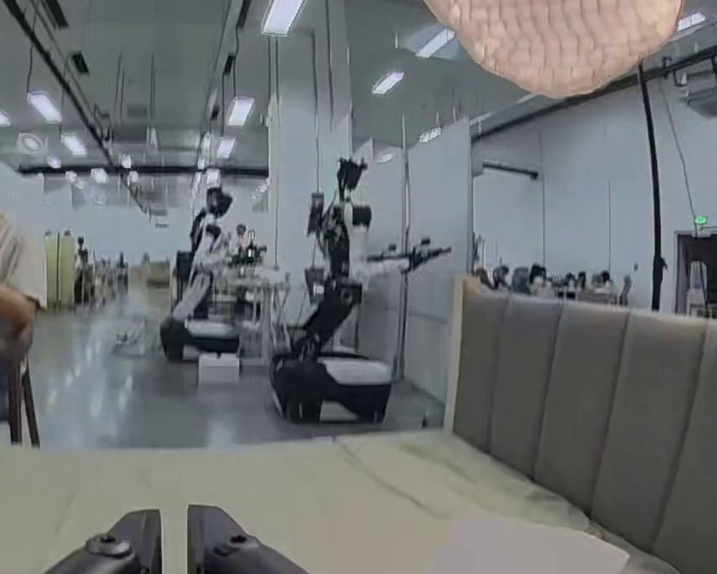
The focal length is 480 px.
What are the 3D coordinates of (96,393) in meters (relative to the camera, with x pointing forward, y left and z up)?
(2.821, 1.747, -0.744)

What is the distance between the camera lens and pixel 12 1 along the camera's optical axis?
3.27 m

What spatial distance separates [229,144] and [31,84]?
341.8 centimetres

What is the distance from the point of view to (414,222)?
3.53 metres

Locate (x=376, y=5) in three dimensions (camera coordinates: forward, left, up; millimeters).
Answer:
(6575, -574, 4204)

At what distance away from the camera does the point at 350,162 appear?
2858mm

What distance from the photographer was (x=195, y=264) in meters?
4.00

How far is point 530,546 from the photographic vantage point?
21.80 inches

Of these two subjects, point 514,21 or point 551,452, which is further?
point 514,21

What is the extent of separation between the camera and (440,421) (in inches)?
109.84

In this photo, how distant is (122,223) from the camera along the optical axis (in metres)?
6.75

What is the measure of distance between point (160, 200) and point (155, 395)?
5047 millimetres

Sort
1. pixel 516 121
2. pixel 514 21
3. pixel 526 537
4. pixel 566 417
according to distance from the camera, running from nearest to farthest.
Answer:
pixel 526 537, pixel 566 417, pixel 514 21, pixel 516 121

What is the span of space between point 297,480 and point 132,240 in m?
6.95

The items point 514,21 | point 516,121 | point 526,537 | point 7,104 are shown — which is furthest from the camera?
point 516,121

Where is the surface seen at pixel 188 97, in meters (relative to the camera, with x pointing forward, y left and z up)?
(7.432, 2.731, 3.332)

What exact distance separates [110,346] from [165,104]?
4.92 meters

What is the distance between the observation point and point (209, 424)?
98.49 inches

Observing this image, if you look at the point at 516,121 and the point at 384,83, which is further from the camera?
the point at 516,121

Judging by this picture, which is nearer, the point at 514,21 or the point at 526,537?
the point at 526,537

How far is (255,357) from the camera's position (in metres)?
4.11

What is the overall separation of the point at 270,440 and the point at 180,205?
5915 mm

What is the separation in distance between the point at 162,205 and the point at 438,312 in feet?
18.17
